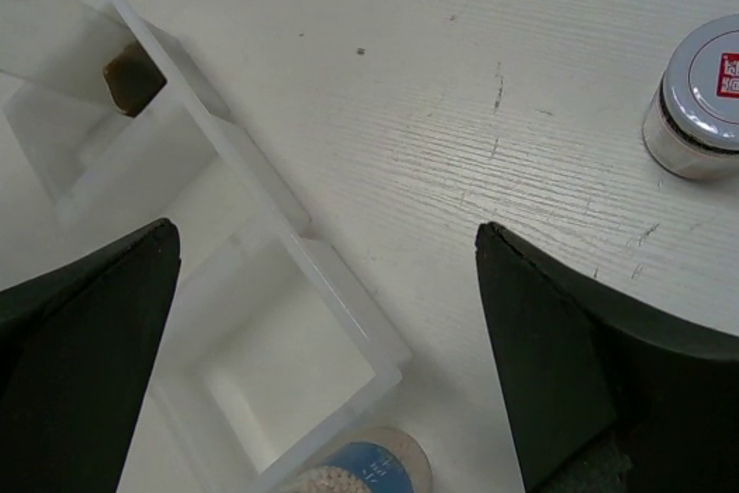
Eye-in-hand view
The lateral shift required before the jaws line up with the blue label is 1.6 cm to the right.
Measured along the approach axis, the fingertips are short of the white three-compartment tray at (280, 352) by 6.9 cm.
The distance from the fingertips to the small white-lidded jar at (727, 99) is 20.4 cm.
